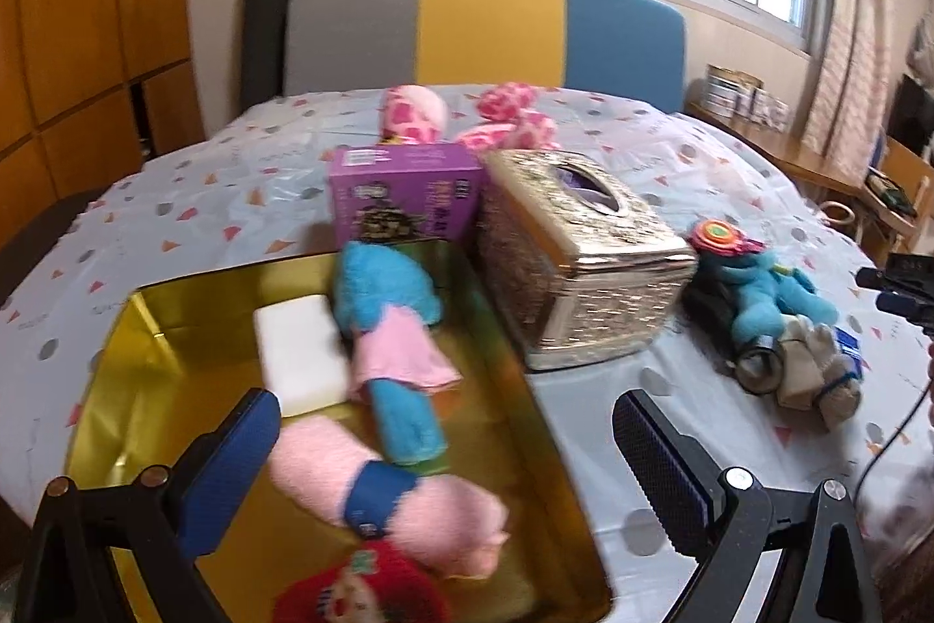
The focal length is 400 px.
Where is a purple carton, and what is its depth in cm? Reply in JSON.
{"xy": [407, 197], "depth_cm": 31.0}
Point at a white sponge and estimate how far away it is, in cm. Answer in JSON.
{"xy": [300, 353], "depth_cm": 25.6}
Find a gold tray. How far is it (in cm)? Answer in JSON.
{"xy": [144, 340], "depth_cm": 26.5}
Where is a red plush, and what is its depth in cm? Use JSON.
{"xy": [359, 607], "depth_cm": 12.2}
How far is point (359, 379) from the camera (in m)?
0.221
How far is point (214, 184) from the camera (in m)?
0.510
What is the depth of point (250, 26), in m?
0.950
